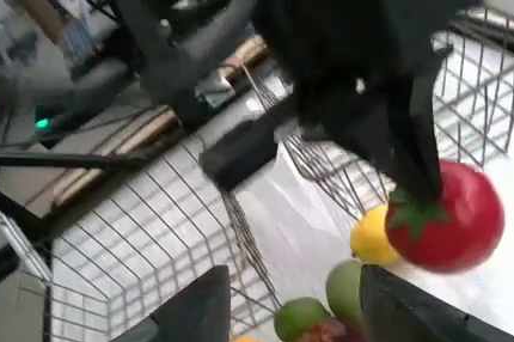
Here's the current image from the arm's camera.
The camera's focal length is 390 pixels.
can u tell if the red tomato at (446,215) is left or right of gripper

right

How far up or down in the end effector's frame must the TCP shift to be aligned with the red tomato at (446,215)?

2.2 centimeters down

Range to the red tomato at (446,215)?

approx. 22.3 centimeters

